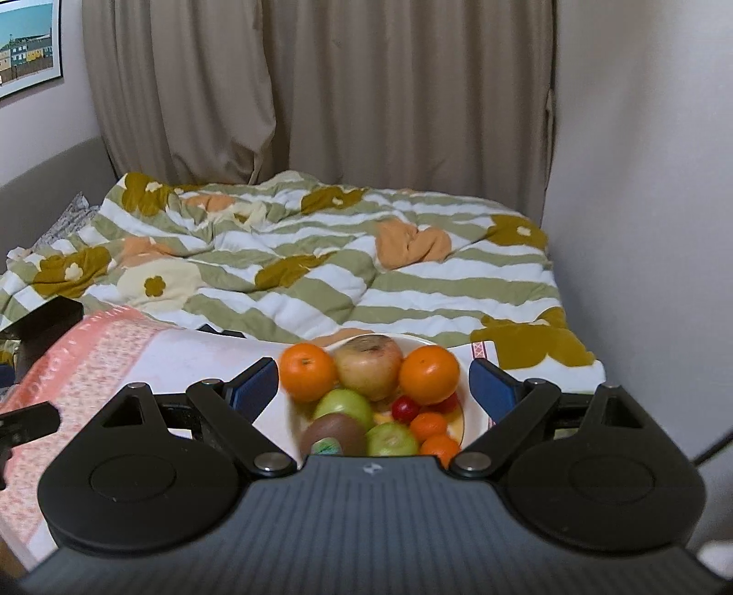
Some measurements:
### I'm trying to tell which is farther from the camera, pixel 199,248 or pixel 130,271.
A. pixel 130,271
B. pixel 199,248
B. pixel 199,248

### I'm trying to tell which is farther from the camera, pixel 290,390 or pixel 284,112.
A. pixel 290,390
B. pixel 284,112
B. pixel 284,112

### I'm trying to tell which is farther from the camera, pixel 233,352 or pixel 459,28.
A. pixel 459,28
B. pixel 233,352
A. pixel 459,28

